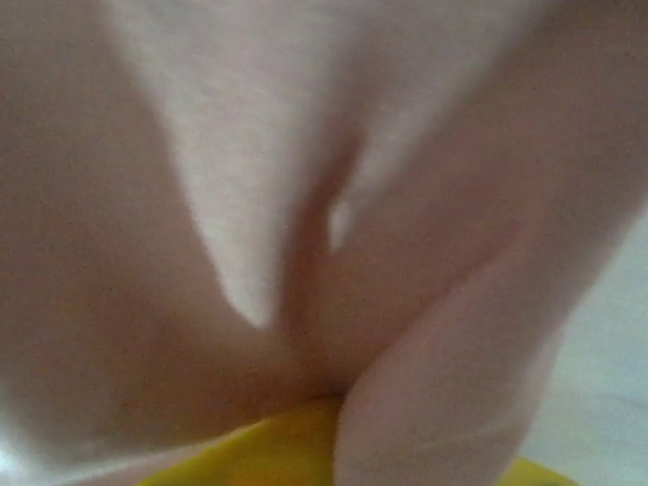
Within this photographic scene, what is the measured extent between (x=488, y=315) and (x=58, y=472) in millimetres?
88

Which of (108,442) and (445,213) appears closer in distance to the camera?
(445,213)

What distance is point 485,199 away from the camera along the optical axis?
0.291ft

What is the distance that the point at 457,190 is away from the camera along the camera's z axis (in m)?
0.088

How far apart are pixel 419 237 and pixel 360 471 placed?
38mm

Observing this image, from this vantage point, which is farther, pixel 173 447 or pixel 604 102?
pixel 173 447

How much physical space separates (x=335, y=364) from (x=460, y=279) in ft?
0.089

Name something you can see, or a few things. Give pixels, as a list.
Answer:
- pink cloth (182, 162)

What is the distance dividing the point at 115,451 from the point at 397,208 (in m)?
0.073

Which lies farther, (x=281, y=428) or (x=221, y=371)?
(x=221, y=371)

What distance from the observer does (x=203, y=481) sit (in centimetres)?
6.7

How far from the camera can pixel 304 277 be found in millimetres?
96

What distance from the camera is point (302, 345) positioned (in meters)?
0.100

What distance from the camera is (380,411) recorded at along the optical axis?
8.4 cm

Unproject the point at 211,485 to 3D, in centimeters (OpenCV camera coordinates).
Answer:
(-1.3, 2.8, 6.7)

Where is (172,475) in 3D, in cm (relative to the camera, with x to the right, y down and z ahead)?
(-1.8, 2.8, 6.9)

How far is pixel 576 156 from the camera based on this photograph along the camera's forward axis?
8.5 cm

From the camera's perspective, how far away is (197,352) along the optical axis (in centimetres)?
10.5
